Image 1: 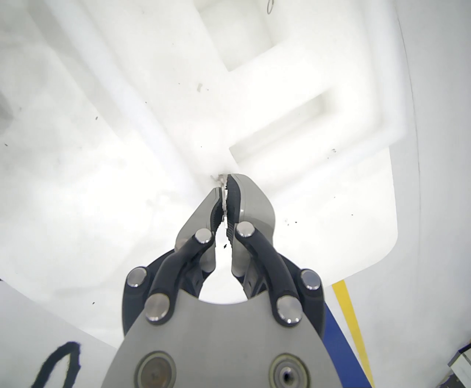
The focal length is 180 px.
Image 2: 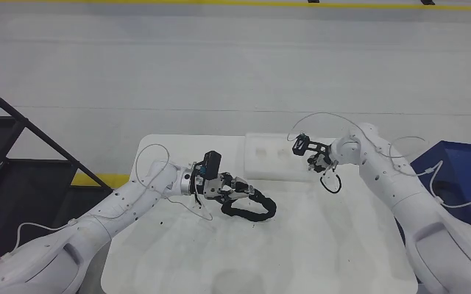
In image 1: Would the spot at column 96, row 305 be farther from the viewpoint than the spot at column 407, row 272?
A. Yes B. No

B. No

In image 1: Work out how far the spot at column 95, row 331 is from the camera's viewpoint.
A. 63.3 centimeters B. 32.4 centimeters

B. 32.4 centimeters

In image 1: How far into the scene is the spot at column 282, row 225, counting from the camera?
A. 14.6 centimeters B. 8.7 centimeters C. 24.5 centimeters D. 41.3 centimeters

C. 24.5 centimeters

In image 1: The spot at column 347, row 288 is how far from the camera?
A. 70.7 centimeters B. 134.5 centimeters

B. 134.5 centimeters

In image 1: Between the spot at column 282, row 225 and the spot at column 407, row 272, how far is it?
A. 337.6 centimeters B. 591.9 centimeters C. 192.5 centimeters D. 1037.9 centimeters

C. 192.5 centimeters

